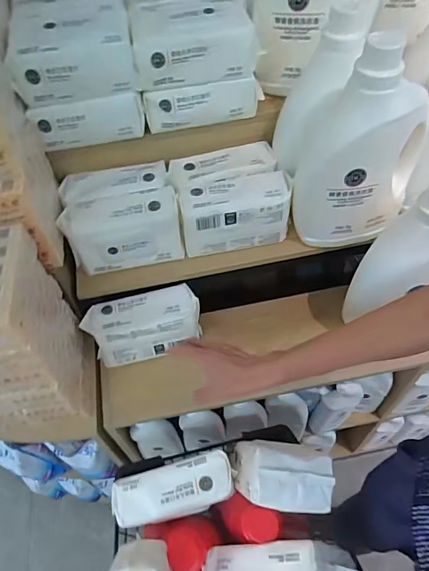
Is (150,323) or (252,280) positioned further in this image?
(252,280)

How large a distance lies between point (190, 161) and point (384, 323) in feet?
1.535

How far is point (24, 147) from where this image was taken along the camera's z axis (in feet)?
2.139

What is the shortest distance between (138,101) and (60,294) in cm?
33.7

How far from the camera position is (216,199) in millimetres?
703

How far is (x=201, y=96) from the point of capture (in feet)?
2.353

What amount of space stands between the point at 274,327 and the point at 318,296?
0.116 m

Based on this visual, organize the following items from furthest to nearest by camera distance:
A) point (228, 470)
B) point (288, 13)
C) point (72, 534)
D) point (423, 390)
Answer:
1. point (72, 534)
2. point (423, 390)
3. point (288, 13)
4. point (228, 470)

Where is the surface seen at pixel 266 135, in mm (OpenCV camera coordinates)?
(95, -276, 821)

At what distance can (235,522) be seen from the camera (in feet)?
2.051

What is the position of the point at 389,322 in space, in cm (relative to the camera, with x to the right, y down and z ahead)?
(19.1, 4.3, 46.4)

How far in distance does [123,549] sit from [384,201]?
671 millimetres

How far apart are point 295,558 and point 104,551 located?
36.67 inches

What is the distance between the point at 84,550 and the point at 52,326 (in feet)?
3.120

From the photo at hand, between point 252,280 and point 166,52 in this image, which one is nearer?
point 166,52

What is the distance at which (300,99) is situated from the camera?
693 millimetres

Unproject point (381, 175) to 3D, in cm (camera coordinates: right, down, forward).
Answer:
(25.2, -16.2, 66.4)

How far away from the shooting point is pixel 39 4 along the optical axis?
2.345 ft

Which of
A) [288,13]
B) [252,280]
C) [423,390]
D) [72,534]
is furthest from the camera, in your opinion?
[72,534]

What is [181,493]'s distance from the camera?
60.9cm

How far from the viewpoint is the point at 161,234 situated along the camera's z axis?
71.6 centimetres

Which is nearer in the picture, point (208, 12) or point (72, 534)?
point (208, 12)

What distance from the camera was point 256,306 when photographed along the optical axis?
2.762 feet
